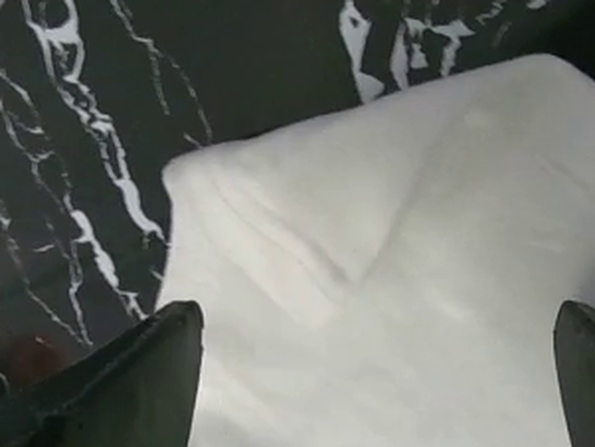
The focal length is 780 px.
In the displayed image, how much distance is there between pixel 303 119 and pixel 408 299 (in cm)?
4.9

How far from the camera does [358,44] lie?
0.167 m

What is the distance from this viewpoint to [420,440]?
0.629 feet

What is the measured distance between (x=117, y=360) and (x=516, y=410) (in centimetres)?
9.5

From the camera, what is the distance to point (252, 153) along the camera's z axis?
18.3cm

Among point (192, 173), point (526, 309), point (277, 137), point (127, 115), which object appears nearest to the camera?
point (526, 309)

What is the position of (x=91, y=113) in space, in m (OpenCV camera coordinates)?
(-0.062, -0.034, 0.245)

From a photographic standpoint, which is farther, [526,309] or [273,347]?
[273,347]

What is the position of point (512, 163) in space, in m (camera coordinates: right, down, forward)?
(0.043, -0.012, 0.149)

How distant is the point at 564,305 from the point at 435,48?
5.7 centimetres

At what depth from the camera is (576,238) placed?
145mm

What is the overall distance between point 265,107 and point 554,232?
0.079 meters

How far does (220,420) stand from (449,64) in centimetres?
13.6

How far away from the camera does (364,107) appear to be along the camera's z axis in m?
0.165

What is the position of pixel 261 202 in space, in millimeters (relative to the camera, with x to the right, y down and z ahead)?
(-8, -5, 184)

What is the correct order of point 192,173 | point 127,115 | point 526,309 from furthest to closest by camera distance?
point 127,115 → point 192,173 → point 526,309

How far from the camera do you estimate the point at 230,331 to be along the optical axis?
220mm

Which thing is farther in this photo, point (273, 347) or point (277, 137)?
point (273, 347)

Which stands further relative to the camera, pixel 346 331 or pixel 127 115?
pixel 127 115

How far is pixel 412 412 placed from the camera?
7.45 inches

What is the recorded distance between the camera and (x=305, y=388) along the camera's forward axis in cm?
20.9

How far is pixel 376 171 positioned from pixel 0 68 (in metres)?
0.164

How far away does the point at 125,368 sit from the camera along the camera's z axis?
10.9 centimetres
